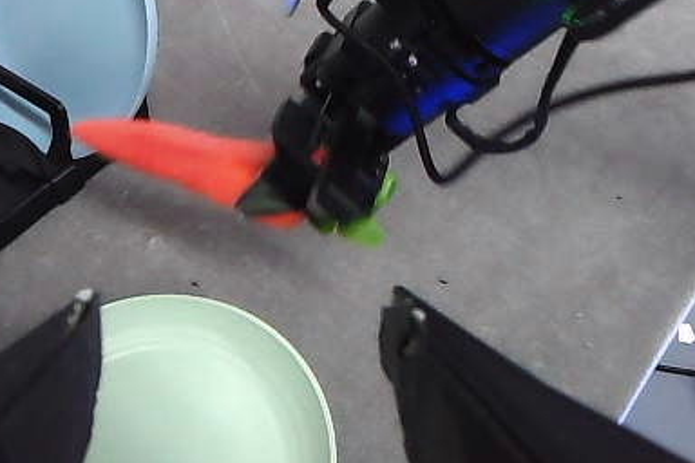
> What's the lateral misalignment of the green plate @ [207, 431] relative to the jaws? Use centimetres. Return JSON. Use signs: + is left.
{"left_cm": 2.2}
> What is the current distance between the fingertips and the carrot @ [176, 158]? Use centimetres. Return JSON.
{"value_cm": 34.4}
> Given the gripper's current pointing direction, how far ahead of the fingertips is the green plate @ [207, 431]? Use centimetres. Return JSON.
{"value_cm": 27.2}
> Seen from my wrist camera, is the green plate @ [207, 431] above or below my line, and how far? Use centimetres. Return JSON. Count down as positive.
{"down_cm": 24.5}
